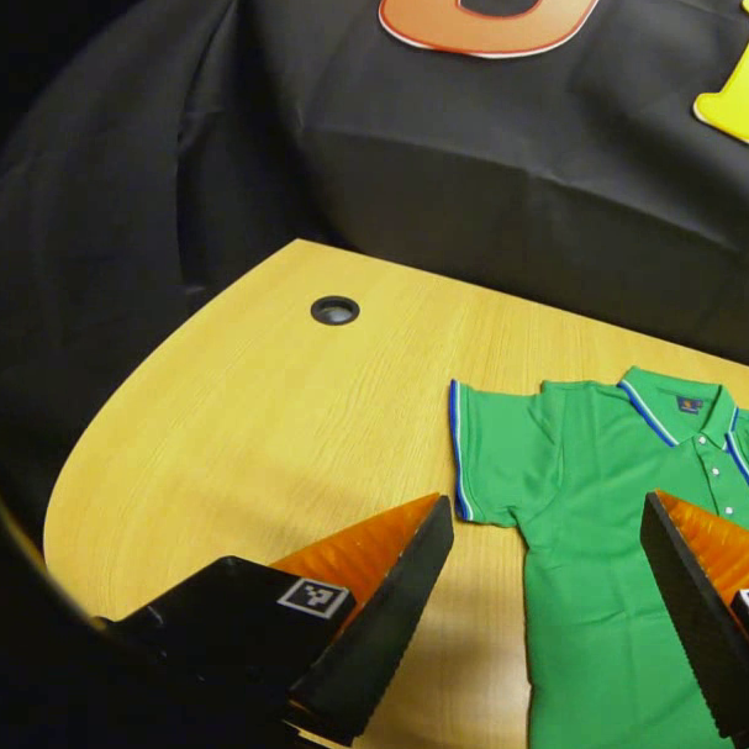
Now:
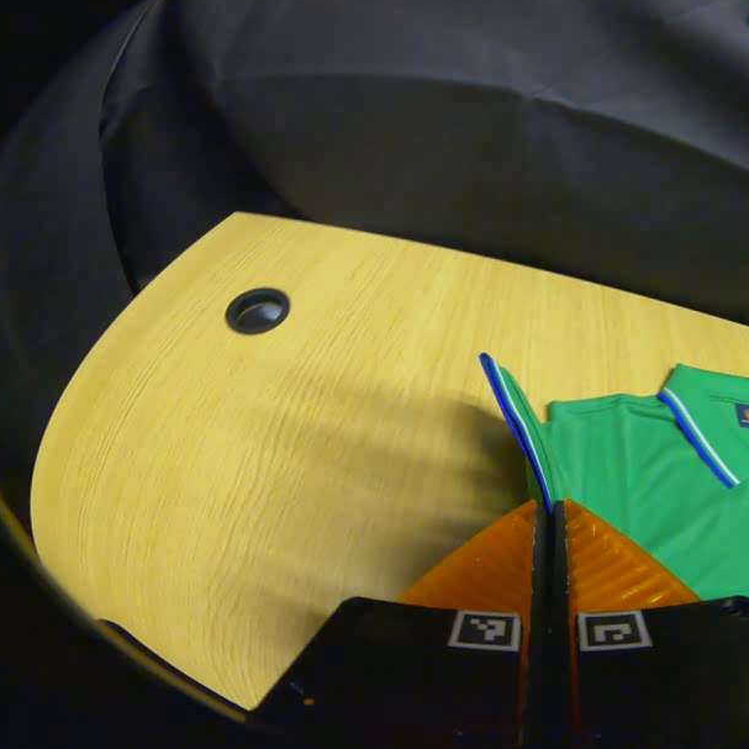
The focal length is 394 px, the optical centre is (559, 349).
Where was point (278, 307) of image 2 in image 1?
[347, 311]
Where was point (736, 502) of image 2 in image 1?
[677, 456]
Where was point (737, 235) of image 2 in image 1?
[678, 277]
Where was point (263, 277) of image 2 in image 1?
[335, 287]
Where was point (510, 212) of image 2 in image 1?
[514, 258]
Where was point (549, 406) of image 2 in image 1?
[541, 384]
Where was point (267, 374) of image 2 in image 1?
[346, 355]
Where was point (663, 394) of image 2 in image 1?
[621, 383]
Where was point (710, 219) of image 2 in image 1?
[658, 265]
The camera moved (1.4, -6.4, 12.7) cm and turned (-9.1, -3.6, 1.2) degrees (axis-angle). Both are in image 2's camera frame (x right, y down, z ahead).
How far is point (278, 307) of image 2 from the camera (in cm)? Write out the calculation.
Match in image 1: (347, 311)
Lens distortion: too large to triangulate
Estimated depth ≈ 23.9 cm
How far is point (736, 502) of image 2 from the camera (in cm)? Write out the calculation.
Match in image 1: (677, 456)
Lens distortion: too large to triangulate
Estimated depth ≈ 24.0 cm
